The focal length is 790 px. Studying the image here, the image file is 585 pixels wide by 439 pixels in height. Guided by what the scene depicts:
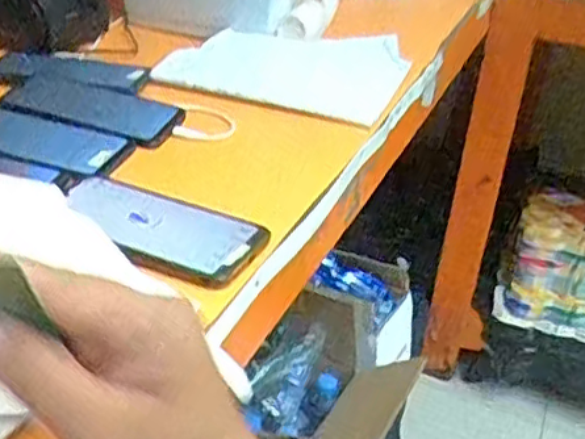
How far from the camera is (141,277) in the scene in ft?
1.70

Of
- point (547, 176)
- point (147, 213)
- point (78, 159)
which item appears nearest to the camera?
point (147, 213)

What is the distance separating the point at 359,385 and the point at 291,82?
47.6cm

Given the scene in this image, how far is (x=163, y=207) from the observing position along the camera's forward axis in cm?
59.2

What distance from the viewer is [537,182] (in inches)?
60.70

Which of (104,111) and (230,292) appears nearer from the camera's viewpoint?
(230,292)

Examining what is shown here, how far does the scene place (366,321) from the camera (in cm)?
118.5

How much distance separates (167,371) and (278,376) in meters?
0.89

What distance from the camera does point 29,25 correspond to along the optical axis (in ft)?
2.81

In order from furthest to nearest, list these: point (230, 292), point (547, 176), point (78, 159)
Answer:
point (547, 176), point (78, 159), point (230, 292)

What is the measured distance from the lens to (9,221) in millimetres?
487

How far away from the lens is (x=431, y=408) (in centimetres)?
156.2

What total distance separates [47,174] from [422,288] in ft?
3.15

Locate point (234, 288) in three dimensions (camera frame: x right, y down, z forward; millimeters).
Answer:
(-39, 47, 535)

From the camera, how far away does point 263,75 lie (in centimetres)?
102.7

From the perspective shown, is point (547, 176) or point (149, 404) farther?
point (547, 176)

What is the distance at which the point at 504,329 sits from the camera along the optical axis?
1549mm

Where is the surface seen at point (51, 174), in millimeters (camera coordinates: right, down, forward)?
(-195, -37, 630)

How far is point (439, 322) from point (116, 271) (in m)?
1.08

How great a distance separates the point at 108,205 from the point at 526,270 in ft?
3.78

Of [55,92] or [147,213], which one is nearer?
[147,213]

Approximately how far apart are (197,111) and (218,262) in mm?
259

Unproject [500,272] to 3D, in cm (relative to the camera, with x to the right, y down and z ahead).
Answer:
(40.9, 10.5, 156.2)
